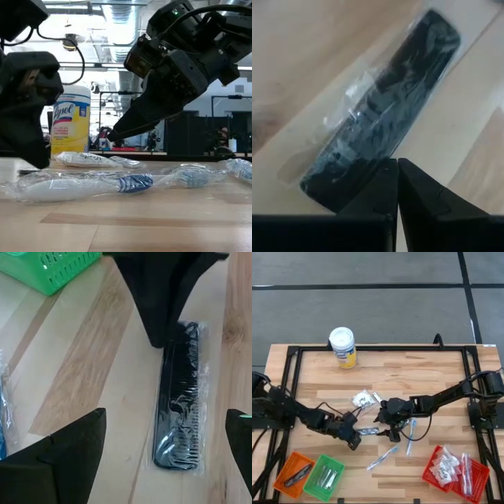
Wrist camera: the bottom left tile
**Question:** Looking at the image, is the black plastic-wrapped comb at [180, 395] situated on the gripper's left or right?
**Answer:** Right

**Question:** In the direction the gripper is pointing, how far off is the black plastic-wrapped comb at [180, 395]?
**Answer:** 6.1 centimeters

